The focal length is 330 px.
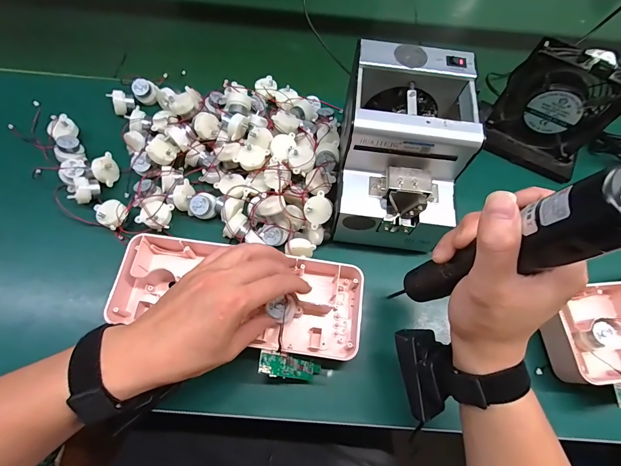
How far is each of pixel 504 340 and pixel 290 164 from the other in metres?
0.277

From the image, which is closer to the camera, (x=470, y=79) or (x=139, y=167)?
(x=470, y=79)

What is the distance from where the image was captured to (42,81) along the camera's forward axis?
0.456 m

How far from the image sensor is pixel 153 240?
37.1cm

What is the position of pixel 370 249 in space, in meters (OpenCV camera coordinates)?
(0.075, 0.021, 0.416)

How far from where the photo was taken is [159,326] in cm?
25.2

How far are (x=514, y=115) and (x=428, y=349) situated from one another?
1.166 feet

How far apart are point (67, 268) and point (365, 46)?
0.418 m

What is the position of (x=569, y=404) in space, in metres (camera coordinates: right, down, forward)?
(0.287, 0.190, 0.366)

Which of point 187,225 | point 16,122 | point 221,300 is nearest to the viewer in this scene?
point 221,300

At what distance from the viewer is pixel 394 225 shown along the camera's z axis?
14.14 inches

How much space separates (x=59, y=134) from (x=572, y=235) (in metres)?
0.532

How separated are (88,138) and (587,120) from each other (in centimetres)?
65.8

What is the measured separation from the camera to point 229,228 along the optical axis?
385 mm

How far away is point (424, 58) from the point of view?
34.1 cm

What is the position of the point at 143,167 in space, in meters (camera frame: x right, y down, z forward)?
(-0.209, -0.082, 0.414)

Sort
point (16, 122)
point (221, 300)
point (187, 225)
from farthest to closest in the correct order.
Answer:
point (16, 122), point (187, 225), point (221, 300)

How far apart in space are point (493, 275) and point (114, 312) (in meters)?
0.340

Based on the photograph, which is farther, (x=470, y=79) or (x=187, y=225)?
(x=187, y=225)

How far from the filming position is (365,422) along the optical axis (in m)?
0.337

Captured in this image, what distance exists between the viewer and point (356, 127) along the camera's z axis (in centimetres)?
30.8

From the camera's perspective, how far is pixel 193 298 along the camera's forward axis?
0.260 m
